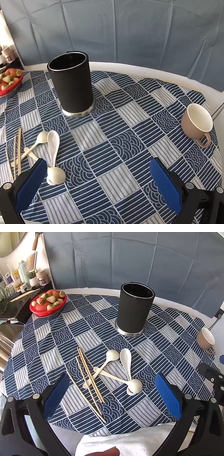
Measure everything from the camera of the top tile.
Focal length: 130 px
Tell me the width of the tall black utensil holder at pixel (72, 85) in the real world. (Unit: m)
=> 0.097 m wide.
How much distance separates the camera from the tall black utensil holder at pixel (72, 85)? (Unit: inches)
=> 11.5 in from the camera.
